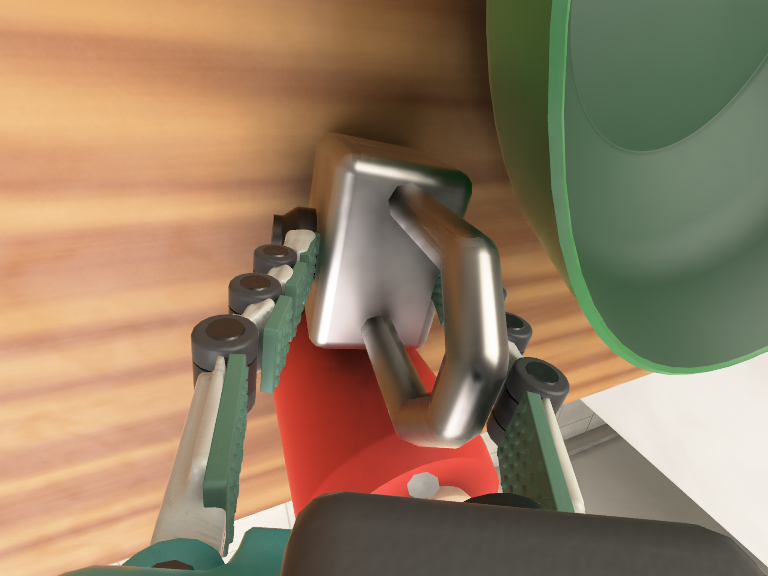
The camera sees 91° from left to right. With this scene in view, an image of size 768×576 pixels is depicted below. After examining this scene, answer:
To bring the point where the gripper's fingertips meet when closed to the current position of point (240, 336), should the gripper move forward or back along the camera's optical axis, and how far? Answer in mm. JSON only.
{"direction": "back", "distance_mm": 61}

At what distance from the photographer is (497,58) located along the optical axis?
0.14 metres

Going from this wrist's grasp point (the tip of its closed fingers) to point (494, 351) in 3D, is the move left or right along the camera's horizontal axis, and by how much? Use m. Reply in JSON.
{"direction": "right", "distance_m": 0.028}

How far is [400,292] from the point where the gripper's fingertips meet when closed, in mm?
21

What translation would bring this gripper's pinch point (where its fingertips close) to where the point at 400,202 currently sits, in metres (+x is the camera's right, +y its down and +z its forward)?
(0.008, -0.030, -0.014)

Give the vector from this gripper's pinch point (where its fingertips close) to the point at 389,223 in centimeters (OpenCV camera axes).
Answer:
(0.4, -2.5, 0.1)

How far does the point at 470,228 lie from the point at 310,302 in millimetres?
95

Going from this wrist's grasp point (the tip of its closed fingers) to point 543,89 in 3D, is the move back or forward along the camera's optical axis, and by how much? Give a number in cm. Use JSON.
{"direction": "back", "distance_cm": 4.5}

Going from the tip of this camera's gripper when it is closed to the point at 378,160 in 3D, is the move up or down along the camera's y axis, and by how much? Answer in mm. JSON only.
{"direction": "up", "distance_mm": 47}

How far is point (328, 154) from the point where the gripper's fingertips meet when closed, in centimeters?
6.0

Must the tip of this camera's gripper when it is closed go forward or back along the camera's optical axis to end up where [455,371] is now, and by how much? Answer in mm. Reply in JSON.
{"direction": "back", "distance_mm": 58}

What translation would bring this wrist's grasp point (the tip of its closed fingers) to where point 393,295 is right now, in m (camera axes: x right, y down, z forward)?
(0.006, 0.004, 0.018)

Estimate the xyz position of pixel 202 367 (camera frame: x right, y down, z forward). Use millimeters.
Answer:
(-41, 18, 86)

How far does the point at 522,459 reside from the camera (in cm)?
8.5

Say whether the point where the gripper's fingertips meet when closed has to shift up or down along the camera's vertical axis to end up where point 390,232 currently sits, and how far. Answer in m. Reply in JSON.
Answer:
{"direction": "up", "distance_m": 0.022}

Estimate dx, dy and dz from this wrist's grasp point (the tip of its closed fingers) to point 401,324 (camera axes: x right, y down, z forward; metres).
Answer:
(0.010, 0.018, 0.027)

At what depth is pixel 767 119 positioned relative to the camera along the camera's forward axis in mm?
297

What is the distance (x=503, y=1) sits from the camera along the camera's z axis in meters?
0.13

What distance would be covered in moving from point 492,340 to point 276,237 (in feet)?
0.36

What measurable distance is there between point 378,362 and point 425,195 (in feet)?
0.21
